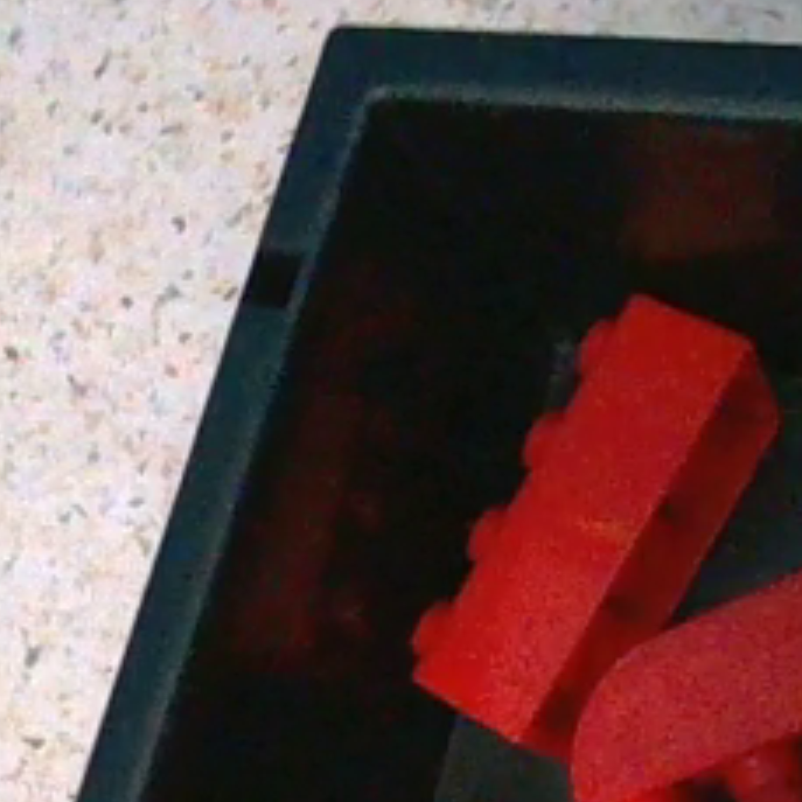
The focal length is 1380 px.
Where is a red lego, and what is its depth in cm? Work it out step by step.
Position in the image: (667, 429)
Opposite edges: (484, 722), (713, 328)
Apparent span = sqrt((713 - 484)^2 + (722 - 328)^2) = 456 px
Physical span ≈ 6.3 cm
Distance = focal length * physical span / apparent span = 1380 * 6.3 / 456 = 19.1 cm
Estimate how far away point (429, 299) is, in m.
0.18
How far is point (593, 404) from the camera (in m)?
0.19
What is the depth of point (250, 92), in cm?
27.5
